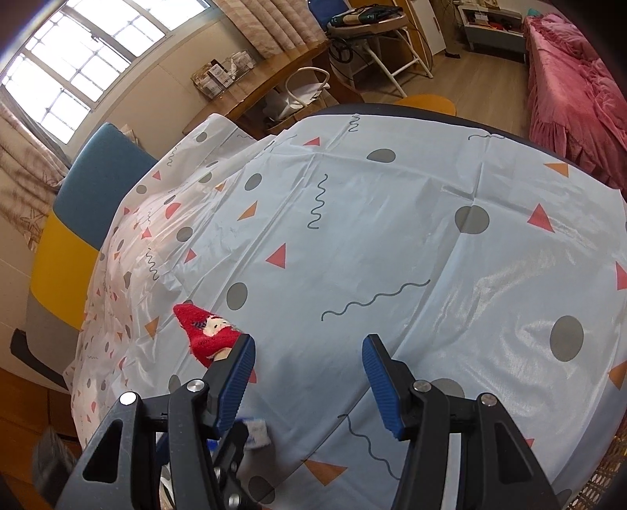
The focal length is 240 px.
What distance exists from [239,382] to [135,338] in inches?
12.05

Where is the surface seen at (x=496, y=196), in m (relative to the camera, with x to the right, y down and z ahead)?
(0.154, -0.063, 0.144)

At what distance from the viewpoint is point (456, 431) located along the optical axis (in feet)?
0.195

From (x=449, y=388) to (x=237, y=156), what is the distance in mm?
479

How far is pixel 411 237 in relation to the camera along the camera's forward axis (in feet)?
0.569

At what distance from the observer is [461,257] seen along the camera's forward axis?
0.484 feet

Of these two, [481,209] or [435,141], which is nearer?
[481,209]

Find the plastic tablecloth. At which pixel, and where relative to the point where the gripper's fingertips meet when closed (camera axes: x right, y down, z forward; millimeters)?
[392,235], offset (67, -67, 54)

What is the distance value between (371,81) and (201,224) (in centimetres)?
151.9

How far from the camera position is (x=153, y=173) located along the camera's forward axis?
0.489 meters

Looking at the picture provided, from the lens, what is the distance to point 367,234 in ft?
0.643

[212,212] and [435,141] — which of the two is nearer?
[435,141]

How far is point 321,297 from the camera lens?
195 mm

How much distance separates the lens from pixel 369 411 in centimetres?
13.9

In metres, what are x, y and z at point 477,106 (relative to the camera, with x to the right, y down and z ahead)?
(0.823, -0.811, 0.732)

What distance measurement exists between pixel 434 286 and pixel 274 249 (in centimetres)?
15.6

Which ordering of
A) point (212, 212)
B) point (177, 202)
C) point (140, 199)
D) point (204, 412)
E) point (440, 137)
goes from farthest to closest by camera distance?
1. point (140, 199)
2. point (177, 202)
3. point (212, 212)
4. point (440, 137)
5. point (204, 412)

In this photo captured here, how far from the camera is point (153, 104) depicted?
69.8cm
